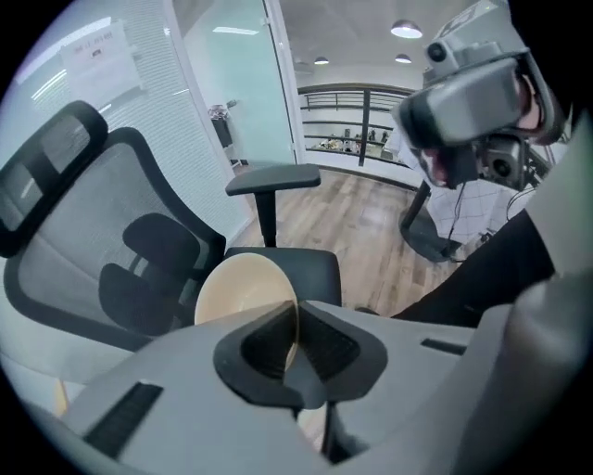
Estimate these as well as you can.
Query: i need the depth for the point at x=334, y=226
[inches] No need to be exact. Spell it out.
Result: Forty-four inches
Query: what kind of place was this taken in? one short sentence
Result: It's an indoor office area with a wood-look floor and glass partitions.
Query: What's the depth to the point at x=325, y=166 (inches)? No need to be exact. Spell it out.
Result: Sixty-five inches
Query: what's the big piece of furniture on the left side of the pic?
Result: mesh-back office chair
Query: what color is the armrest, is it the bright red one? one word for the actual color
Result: Black
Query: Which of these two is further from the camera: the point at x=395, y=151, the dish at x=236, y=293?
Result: The point at x=395, y=151
